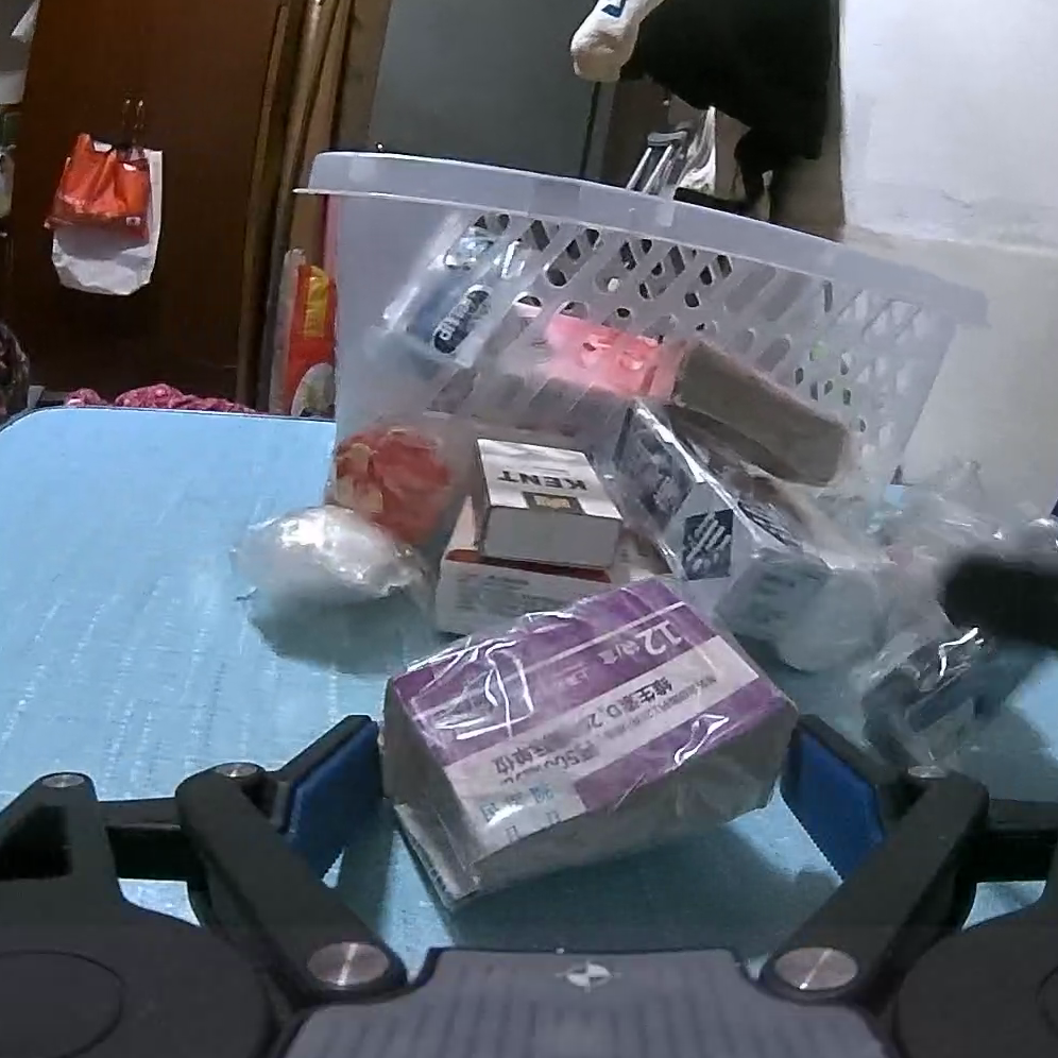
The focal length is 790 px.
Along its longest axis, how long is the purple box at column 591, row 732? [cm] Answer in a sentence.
The actual length of the purple box at column 591, row 732 is close to 7.2 cm.
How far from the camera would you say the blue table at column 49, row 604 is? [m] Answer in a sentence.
The blue table at column 49, row 604 has a depth from the camera of 0.191 m.
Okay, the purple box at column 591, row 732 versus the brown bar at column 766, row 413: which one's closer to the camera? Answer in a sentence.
From the camera's viewpoint, the closer of the purple box at column 591, row 732 and the brown bar at column 766, row 413 is the purple box.
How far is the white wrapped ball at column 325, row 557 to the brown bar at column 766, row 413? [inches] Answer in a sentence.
In the real scene, the white wrapped ball at column 325, row 557 and the brown bar at column 766, row 413 are separated by 5.2 in, point to point.
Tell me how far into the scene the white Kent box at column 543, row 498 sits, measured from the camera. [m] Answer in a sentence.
The white Kent box at column 543, row 498 sits 0.212 m from the camera.
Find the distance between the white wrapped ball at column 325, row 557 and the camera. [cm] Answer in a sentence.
The white wrapped ball at column 325, row 557 appears at a camera distance of 20.1 cm.
